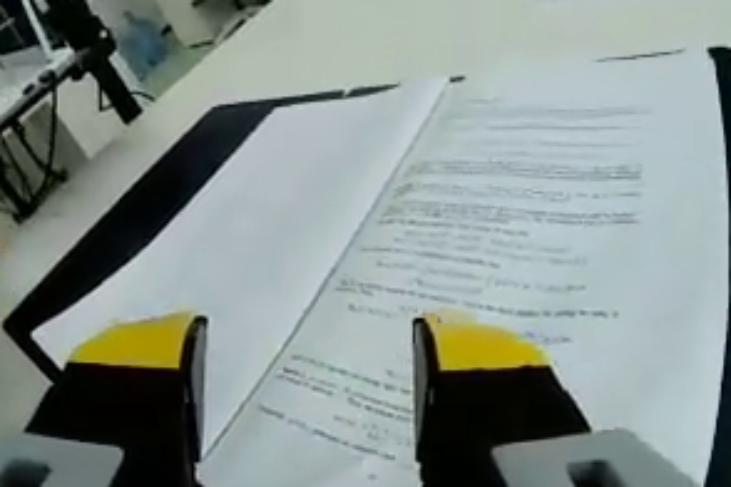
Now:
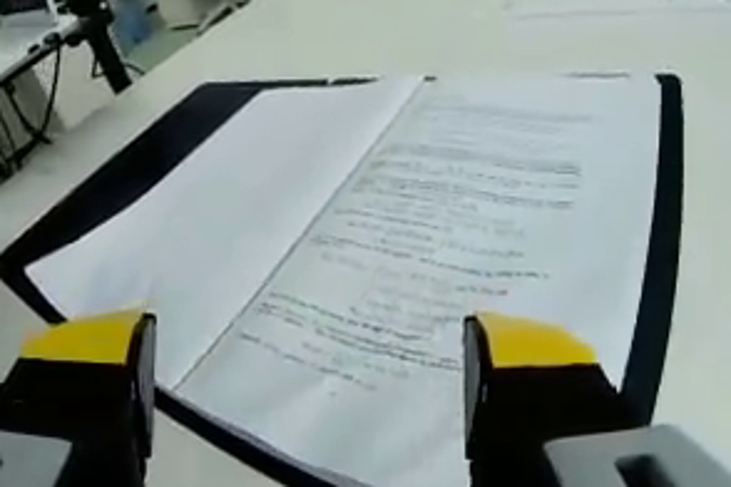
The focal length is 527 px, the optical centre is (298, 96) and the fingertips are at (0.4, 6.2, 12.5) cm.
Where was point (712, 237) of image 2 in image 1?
out of view
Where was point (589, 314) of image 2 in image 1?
[668, 352]
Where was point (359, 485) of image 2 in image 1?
out of view
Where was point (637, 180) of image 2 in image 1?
[705, 176]
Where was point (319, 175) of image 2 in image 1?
[341, 204]
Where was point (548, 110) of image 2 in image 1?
[593, 104]
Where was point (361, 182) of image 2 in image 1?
[389, 212]
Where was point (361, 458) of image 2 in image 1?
out of view
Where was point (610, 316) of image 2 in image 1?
[694, 352]
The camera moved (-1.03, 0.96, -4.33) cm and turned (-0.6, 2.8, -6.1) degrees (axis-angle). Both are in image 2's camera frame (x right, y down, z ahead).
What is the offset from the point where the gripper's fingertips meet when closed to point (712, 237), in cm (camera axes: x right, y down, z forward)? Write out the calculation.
In image 1: out of view, so can't triangulate
Estimated depth ≈ 18.8 cm
Right of the camera ≈ 19.9 cm
Down from the camera ≈ 6.8 cm
Offset = (right, down, depth) - fingertips = (19.9, 6.8, 18.8) - (0.4, 6.2, 12.5) = (19.5, 0.6, 6.3) cm
Between the fingers? no
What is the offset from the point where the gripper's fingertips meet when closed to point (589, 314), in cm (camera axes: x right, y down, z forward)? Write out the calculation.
In image 1: (668, 352)
Lens distortion: too large to triangulate
Estimated depth ≈ 18.0 cm
Right of the camera ≈ 12.0 cm
Down from the camera ≈ 9.0 cm
Offset = (right, down, depth) - fingertips = (12.0, 9.0, 18.0) - (0.4, 6.2, 12.5) = (11.6, 2.8, 5.5) cm
Between the fingers? no
